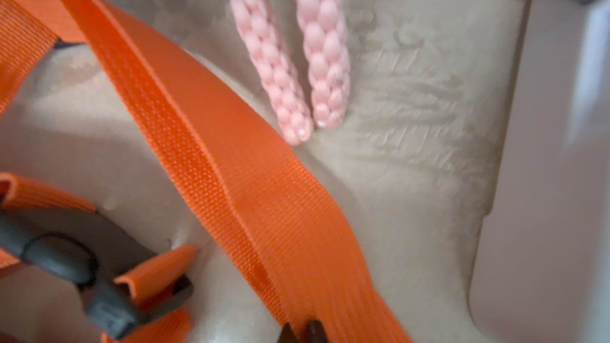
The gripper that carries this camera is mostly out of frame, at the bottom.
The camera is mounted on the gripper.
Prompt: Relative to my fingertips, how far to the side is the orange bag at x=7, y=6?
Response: 11 cm left

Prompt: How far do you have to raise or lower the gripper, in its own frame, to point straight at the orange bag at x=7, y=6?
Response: 10 cm up

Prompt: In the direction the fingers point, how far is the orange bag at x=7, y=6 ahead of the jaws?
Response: 5 cm

